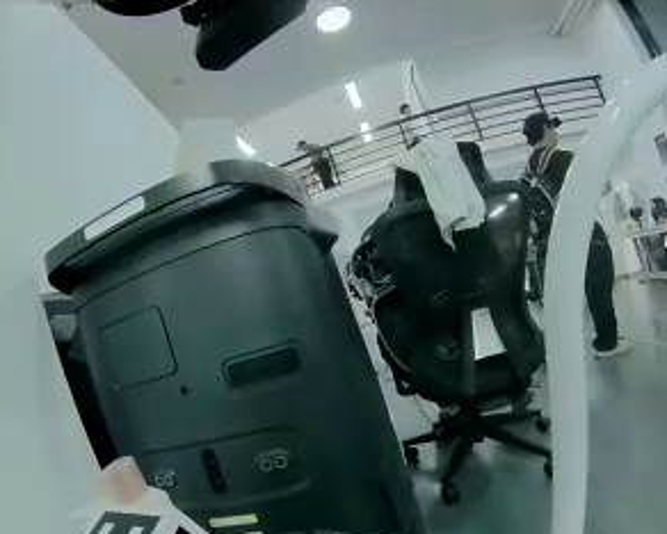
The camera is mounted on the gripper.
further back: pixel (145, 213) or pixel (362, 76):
pixel (362, 76)
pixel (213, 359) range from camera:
51.8 centimetres
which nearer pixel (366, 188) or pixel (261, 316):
pixel (261, 316)
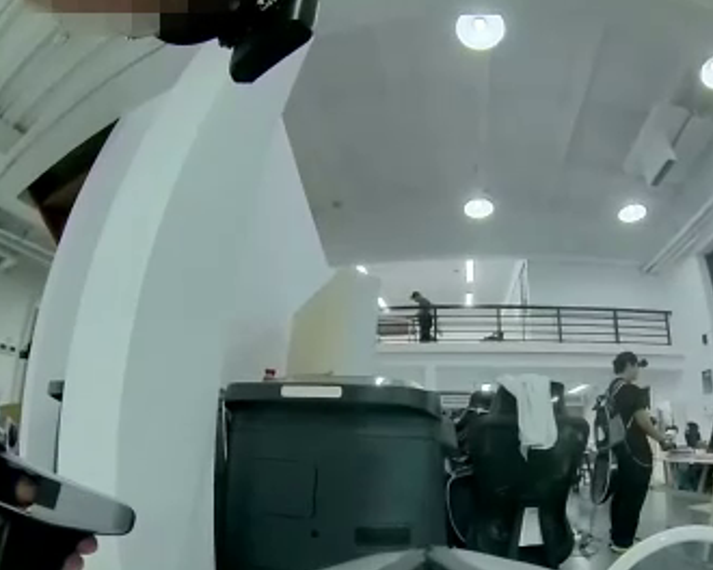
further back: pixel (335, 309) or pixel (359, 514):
pixel (335, 309)
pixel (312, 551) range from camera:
53.9 centimetres
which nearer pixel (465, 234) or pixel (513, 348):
pixel (513, 348)
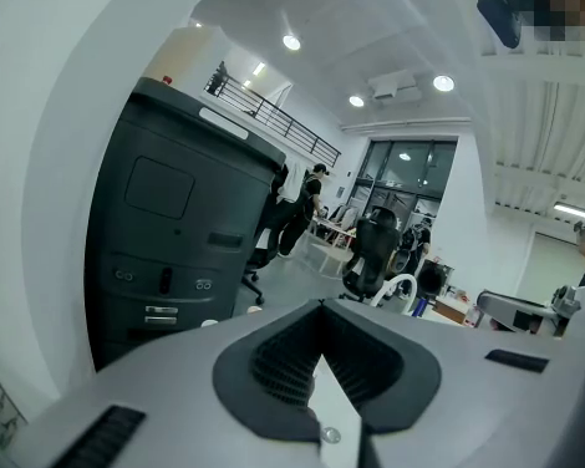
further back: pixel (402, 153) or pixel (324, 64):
pixel (402, 153)
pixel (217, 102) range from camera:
446.8 centimetres
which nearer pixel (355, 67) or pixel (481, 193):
pixel (481, 193)
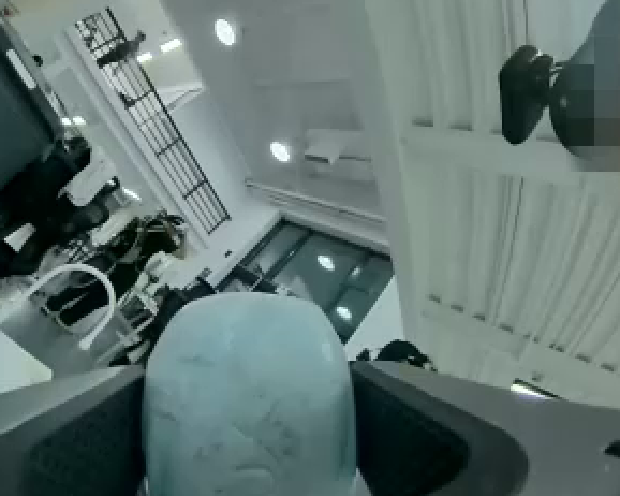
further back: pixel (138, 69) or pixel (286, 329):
pixel (138, 69)
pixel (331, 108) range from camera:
551.0 centimetres
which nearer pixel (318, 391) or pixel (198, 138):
pixel (318, 391)
